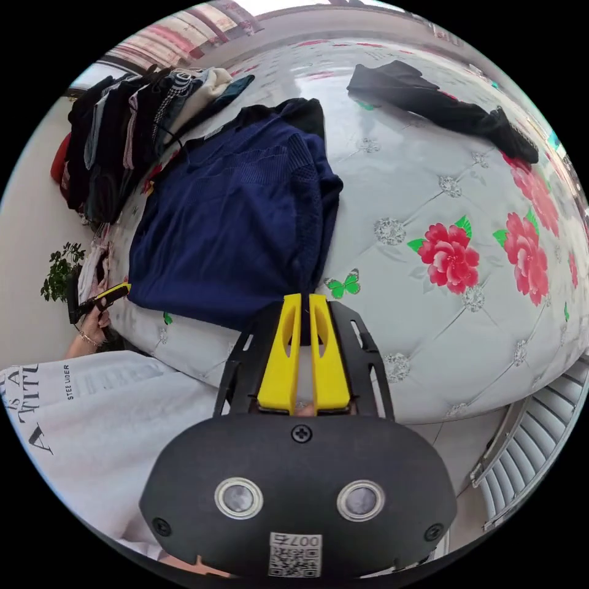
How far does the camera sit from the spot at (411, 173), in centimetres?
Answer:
About 17.5 centimetres.
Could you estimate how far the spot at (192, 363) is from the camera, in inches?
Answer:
About 11.5 inches.
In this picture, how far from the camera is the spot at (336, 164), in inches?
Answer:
About 8.4 inches.
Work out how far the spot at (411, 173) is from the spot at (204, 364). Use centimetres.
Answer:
About 46.7 centimetres.
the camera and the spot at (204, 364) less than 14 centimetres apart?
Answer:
No.
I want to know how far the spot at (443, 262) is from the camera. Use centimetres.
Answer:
About 16.5 centimetres.
